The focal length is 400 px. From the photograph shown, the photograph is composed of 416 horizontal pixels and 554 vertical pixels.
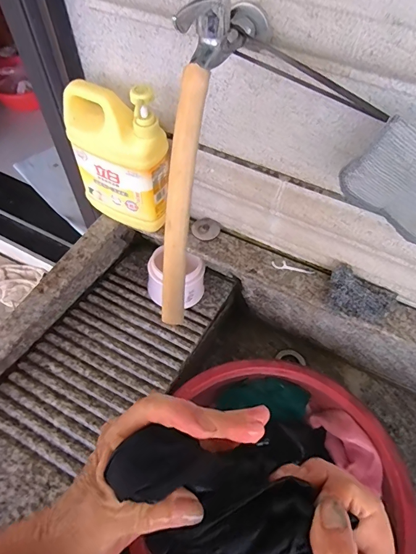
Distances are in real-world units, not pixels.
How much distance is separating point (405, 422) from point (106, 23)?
2.535 feet

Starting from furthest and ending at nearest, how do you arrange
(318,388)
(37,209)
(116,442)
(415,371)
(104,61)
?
(37,209), (415,371), (318,388), (104,61), (116,442)

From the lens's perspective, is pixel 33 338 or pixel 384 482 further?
pixel 33 338

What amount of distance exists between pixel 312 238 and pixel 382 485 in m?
0.36

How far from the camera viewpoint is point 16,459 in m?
0.51

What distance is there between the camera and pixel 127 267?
2.495 feet

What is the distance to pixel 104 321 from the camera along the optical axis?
2.210 ft

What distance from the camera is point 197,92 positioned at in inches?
13.35

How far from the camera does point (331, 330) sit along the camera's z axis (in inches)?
28.29

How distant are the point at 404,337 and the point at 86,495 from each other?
0.49 m

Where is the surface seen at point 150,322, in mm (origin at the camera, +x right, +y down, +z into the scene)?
(-97, 77, 677)

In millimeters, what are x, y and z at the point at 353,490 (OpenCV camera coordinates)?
(86, 126, 233)

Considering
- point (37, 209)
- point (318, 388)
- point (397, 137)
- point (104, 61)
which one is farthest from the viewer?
point (37, 209)

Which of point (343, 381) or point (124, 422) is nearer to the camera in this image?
point (124, 422)

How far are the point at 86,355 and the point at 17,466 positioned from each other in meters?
0.18

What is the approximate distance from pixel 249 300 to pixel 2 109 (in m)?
1.55

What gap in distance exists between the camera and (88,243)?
0.66 meters

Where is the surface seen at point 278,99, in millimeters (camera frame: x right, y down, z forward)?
(82, -206, 459)

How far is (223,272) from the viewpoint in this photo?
75.7 centimetres

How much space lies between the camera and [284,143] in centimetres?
50.1

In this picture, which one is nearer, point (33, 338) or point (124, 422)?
point (124, 422)

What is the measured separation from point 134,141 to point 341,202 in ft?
0.94

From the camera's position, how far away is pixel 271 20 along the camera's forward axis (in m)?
0.38
